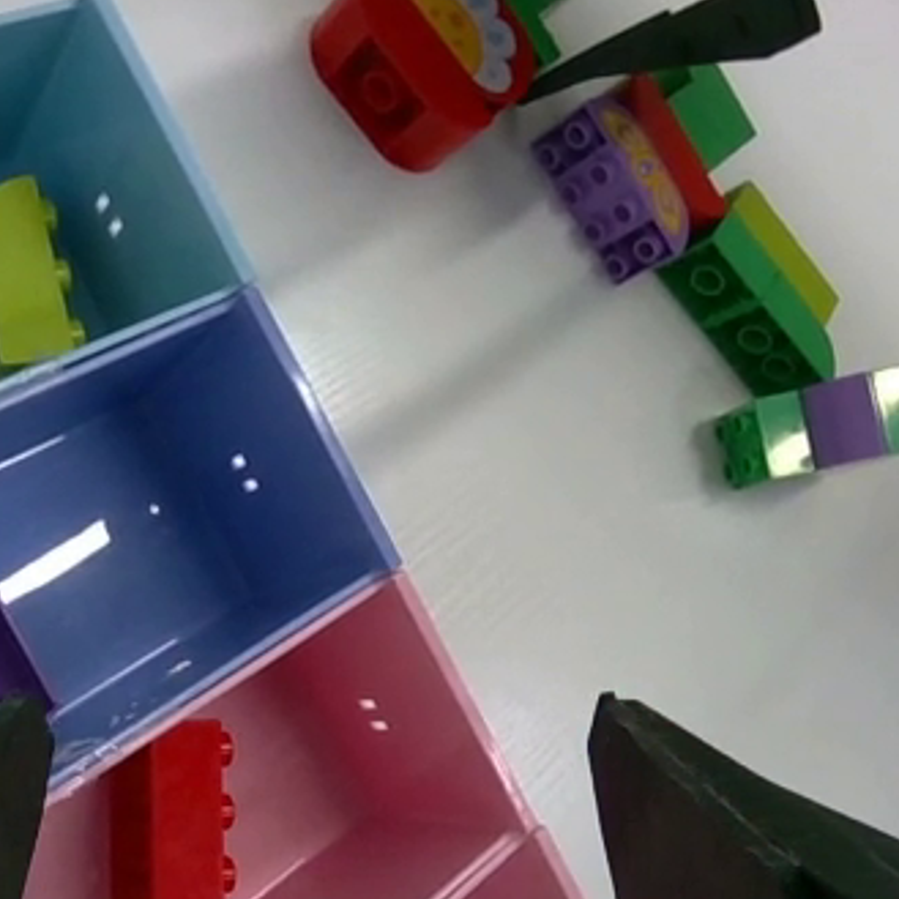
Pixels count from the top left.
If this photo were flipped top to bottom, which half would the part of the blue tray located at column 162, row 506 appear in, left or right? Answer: left
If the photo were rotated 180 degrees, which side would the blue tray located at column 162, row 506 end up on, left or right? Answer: right
